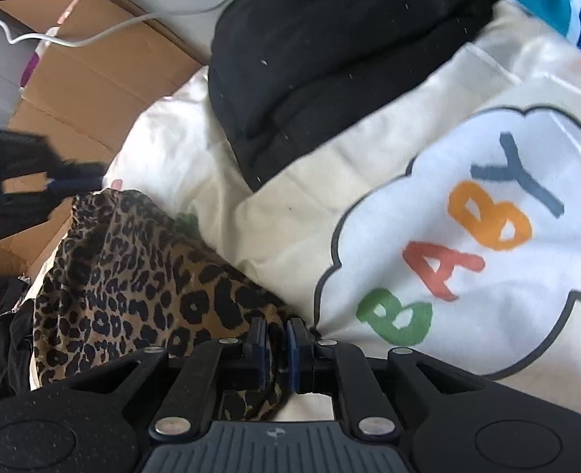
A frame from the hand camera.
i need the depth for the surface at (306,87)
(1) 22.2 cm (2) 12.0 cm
1

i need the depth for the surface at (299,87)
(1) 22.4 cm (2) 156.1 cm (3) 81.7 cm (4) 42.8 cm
1

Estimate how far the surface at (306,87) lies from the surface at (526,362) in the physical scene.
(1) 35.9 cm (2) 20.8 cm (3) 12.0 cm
2

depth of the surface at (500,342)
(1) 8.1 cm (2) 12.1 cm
2

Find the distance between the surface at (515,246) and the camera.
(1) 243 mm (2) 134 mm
2

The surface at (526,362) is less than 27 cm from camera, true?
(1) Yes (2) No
1

